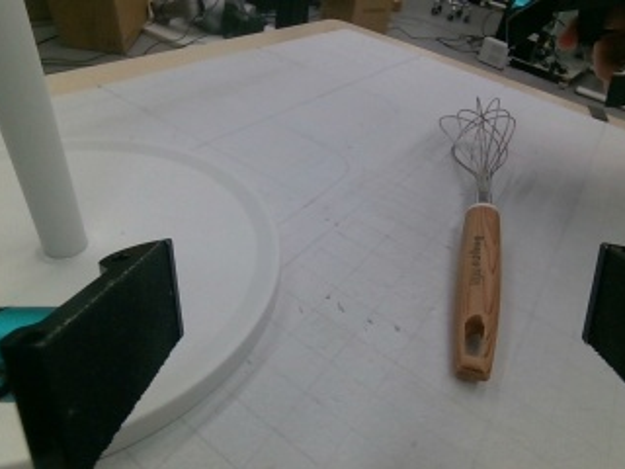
Question: Tell me the distance from the viewpoint to the light wooden handle located at (477, 284). Use centimeters.
Answer: 21.9

Question: What's the additional depth of the surface at (356, 346) compared with the surface at (8, 106)? Use centimeters.
Answer: 4.1

Question: Let me know the depth of the surface at (485, 372). Use centimeters.
Answer: 18.6

